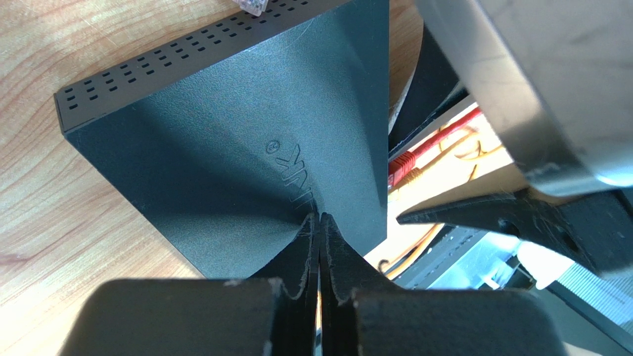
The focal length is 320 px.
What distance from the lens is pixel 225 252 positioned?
0.131 meters

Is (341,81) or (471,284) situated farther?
(471,284)

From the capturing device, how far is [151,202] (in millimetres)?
98

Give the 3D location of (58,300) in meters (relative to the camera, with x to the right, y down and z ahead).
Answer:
(-0.104, 0.047, 0.125)

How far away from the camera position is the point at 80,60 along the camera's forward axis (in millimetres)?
86

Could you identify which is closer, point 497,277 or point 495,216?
point 495,216

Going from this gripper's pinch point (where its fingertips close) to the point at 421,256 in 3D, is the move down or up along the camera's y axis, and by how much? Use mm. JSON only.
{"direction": "down", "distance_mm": 70}

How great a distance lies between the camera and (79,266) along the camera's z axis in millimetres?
122

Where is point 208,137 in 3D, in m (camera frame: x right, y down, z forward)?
(-0.034, -0.013, 0.096)

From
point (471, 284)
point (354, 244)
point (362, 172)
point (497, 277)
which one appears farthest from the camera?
point (497, 277)

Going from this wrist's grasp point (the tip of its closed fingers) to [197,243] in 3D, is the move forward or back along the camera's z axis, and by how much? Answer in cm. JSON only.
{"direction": "back", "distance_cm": 3.0}

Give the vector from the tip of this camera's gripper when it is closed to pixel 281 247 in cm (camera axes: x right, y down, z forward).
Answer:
(-1.8, 1.2, 0.1)

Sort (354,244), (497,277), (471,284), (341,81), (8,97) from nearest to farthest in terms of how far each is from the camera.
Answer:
(8,97), (341,81), (354,244), (471,284), (497,277)

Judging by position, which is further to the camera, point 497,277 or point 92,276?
point 497,277

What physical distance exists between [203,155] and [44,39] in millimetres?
47

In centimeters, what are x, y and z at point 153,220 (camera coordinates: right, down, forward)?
(-5.4, 1.3, 10.2)

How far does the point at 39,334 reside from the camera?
130mm

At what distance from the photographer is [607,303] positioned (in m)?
3.064

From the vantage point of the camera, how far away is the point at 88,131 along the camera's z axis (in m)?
0.077

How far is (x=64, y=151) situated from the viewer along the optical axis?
0.097 meters

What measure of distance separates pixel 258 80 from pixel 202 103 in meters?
0.018

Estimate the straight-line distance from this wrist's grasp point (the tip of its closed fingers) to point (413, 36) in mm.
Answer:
102

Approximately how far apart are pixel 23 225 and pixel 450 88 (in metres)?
0.151

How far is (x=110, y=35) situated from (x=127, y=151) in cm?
3.2

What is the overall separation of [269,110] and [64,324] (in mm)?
128

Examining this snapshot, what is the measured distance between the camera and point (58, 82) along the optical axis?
0.086 metres

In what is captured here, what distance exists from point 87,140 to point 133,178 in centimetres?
1.6
